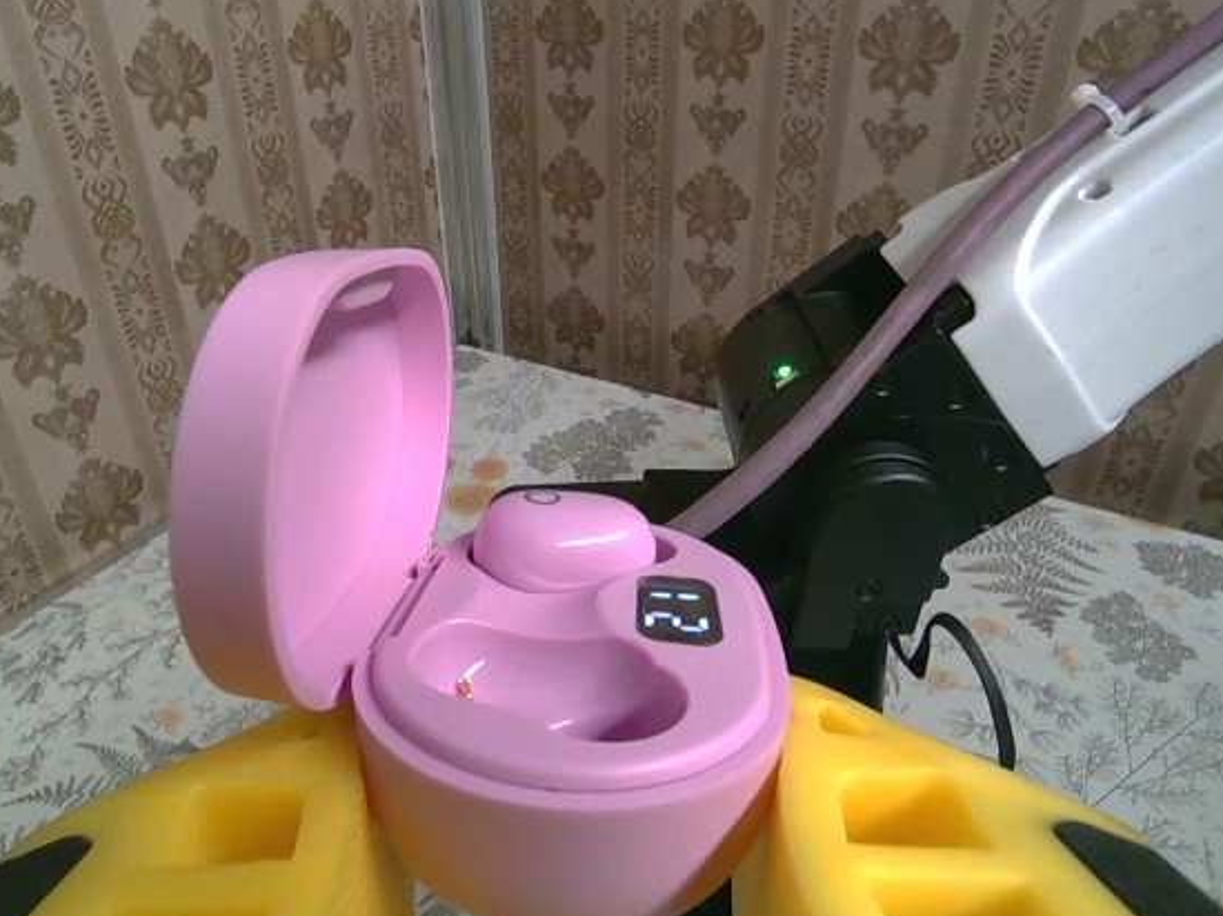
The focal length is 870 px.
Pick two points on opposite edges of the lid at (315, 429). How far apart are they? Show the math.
Physical size: about 3.7 cm
Endpoints: (262, 696), (351, 251)
Apparent size = sqrt((351 - 262)^2 + (696 - 251)^2) = 454 px
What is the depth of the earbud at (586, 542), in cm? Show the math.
Physical size: about 2.0 cm
Endpoints: (474, 542), (654, 542)
Apparent size = 654 - 474 = 180 px
Depth = focal length * physical size / apparent size = 870 * 2.0 / 180 = 9.7 cm
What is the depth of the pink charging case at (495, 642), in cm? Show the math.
Physical size: about 5.8 cm
Endpoints: (200, 349), (727, 872)
Apparent size = sqrt((727 - 200)^2 + (872 - 349)^2) = 742 px
Depth = focal length * physical size / apparent size = 870 * 5.8 / 742 = 6.8 cm
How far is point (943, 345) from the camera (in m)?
0.192
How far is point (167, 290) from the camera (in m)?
0.632
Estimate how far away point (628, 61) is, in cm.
72.8
